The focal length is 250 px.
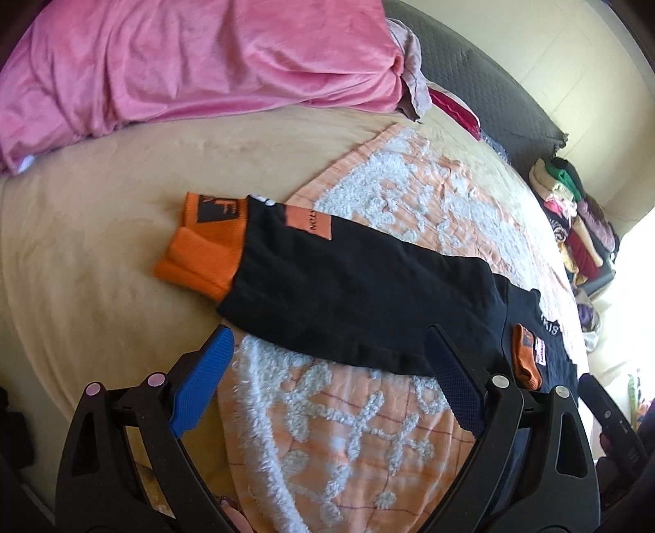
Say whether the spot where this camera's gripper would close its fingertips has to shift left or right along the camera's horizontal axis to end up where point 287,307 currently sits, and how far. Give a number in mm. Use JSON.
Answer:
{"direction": "left", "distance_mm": 25}

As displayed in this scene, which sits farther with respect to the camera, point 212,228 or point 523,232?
point 523,232

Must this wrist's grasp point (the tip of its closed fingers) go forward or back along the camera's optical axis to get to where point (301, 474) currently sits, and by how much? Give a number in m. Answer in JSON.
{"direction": "back", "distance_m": 0.020}

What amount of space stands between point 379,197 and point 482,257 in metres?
0.19

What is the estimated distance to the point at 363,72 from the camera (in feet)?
1.10

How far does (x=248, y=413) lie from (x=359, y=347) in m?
0.09

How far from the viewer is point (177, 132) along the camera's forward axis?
8.83 inches

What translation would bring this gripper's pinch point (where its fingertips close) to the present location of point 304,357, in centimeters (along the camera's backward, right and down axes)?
(-2.3, -1.4, 2.7)

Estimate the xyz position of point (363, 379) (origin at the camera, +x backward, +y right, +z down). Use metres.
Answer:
(-0.158, 0.025, 0.081)

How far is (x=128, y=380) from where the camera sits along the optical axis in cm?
9.8

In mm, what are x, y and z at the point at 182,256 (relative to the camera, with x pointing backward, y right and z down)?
(-136, -88, -3)

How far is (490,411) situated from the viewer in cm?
5.5

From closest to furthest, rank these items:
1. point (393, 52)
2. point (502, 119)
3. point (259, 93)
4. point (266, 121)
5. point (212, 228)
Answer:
1. point (212, 228)
2. point (259, 93)
3. point (266, 121)
4. point (393, 52)
5. point (502, 119)

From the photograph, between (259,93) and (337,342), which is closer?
(337,342)

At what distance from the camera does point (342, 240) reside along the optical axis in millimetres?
215

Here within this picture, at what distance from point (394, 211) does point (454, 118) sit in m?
1.34

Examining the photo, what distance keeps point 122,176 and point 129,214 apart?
0.186 ft

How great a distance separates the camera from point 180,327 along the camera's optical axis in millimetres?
129

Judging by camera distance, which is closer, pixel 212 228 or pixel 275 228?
pixel 212 228

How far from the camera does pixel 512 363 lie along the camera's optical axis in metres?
0.23

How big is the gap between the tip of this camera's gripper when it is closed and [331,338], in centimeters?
3.4

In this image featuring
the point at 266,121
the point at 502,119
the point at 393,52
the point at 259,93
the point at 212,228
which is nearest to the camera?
the point at 212,228

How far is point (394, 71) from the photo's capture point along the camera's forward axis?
456 mm

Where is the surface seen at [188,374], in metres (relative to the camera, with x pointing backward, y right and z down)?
(-0.069, -0.047, 0.038)

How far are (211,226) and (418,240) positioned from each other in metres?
0.22

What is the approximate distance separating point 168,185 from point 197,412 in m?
0.19

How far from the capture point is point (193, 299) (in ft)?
0.47
